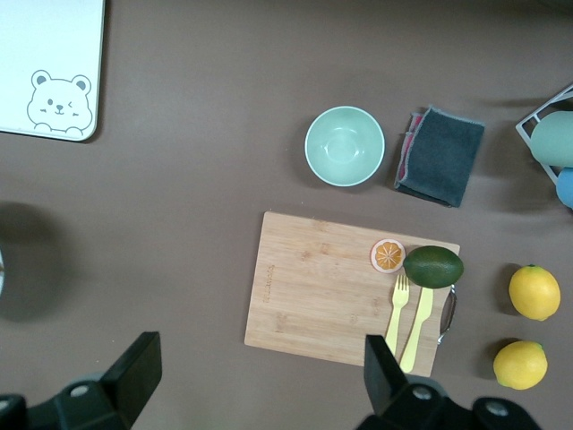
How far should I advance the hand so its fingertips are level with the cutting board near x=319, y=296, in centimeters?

41.1 centimeters ahead.

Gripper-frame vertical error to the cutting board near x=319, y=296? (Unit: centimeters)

Move the gripper 12.3 centimeters down.

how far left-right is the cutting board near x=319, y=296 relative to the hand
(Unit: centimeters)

My estimate is 6.6 centimeters right.

